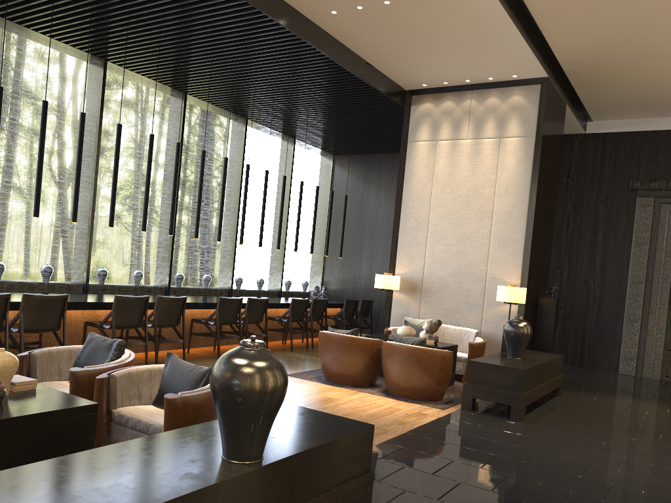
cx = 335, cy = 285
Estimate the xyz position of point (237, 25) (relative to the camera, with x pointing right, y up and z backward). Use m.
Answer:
(-1.11, 2.95, -6.57)

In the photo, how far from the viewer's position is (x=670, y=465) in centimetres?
463

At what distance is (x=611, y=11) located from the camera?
6.29 metres

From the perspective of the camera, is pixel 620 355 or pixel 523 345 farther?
pixel 620 355

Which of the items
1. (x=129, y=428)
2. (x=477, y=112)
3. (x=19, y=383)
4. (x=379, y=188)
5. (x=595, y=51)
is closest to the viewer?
(x=19, y=383)

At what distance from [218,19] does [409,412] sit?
4.72 meters

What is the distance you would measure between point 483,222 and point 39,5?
612 centimetres

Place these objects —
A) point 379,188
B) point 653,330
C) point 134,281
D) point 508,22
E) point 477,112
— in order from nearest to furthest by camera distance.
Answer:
1. point 508,22
2. point 477,112
3. point 134,281
4. point 653,330
5. point 379,188

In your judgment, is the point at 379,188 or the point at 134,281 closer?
the point at 134,281

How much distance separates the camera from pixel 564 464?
4.41 m

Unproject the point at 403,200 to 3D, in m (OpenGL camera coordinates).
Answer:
(1.05, 1.32, -8.93)

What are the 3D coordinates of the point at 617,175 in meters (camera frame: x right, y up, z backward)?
(4.91, 1.93, -10.09)

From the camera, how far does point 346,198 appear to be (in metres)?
11.6

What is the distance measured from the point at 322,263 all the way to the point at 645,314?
6.59m

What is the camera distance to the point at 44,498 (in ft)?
5.88

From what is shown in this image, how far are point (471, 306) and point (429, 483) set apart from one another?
489 centimetres

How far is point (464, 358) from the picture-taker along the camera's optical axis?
7.60 m

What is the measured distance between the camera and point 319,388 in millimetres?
6382

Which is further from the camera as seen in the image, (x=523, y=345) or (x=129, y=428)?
(x=523, y=345)

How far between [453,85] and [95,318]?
5.91 meters

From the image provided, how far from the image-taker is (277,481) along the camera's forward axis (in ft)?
7.71

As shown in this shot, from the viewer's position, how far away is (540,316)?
829 centimetres

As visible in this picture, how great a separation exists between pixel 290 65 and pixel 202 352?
4.07 m
